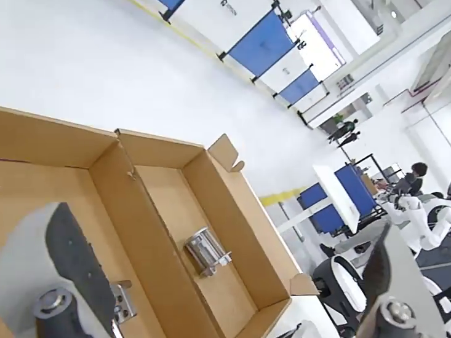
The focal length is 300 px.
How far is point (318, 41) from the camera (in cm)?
589.4
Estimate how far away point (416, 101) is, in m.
6.444
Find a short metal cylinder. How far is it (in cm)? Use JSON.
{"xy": [205, 247], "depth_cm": 43.2}
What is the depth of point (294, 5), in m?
5.701
